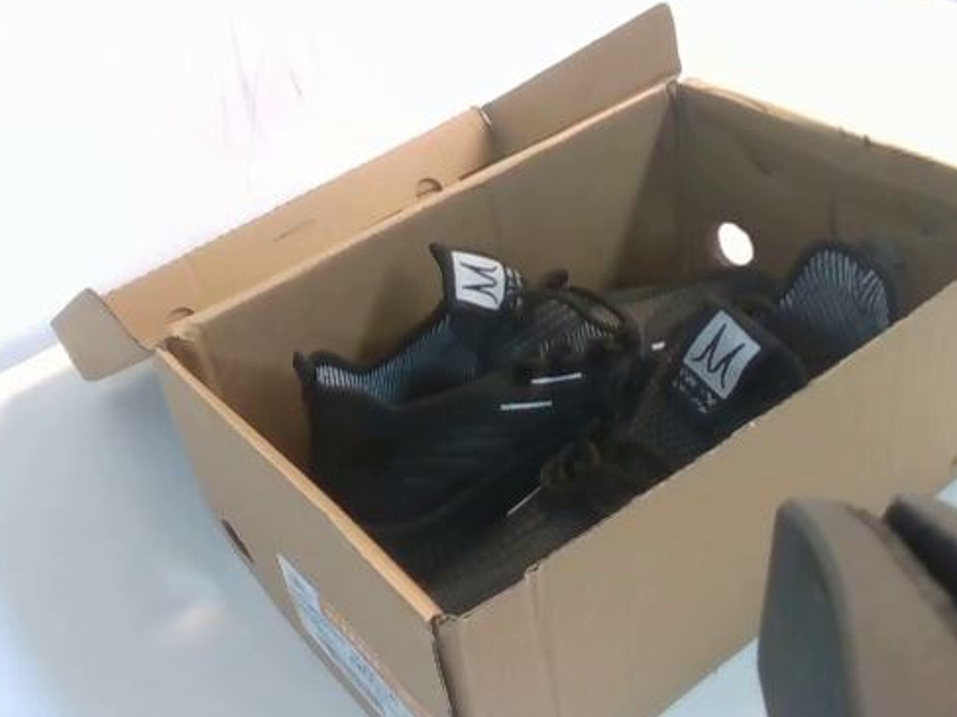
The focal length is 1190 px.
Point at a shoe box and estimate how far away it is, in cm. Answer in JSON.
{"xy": [608, 171], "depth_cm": 62.7}
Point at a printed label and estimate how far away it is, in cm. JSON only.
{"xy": [325, 625], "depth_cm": 47.6}
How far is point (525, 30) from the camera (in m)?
0.884
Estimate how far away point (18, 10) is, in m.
0.662
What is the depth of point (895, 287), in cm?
49.1
